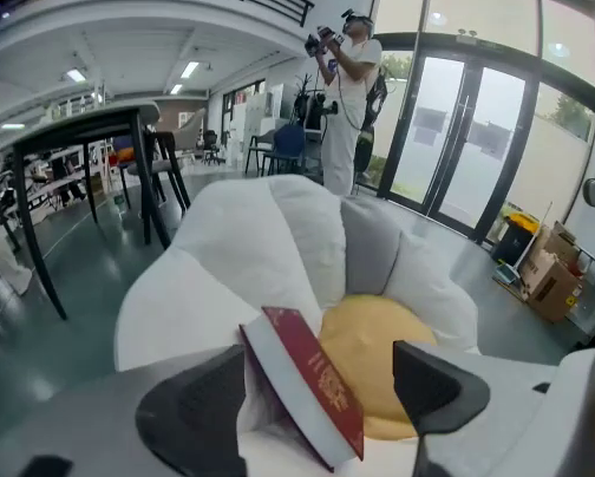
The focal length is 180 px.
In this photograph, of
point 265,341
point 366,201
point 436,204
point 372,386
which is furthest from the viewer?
point 436,204

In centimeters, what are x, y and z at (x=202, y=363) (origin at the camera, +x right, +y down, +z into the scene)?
(-4.3, 5.2, 6.2)

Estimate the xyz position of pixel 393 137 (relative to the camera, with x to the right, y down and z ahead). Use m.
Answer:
(1.401, -1.574, 2.314)

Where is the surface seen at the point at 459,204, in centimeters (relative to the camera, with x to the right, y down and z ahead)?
(219.0, -52.9, 186.6)

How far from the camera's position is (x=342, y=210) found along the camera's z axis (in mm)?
542

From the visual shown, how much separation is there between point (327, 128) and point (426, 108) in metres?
1.98

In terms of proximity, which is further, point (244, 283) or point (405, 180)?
point (405, 180)

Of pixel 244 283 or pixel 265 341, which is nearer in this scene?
pixel 265 341

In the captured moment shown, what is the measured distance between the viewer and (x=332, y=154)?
1242mm

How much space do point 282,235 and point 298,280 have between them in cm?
10.4

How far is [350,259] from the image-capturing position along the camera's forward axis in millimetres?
515

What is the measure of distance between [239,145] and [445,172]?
498.0 cm

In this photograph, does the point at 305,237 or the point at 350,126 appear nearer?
the point at 305,237

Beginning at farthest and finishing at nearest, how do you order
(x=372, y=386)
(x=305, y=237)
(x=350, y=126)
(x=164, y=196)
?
(x=164, y=196)
(x=350, y=126)
(x=305, y=237)
(x=372, y=386)

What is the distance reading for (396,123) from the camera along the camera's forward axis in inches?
88.64

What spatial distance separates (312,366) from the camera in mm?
200

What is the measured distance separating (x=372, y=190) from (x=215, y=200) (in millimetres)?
2991

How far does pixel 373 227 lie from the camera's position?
0.53 meters

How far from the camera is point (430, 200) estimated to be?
2158mm

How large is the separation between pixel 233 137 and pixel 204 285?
5.67 meters

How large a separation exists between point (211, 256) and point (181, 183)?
3.235 ft

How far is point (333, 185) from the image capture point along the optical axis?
1.33 meters

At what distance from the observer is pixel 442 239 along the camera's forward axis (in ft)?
5.58
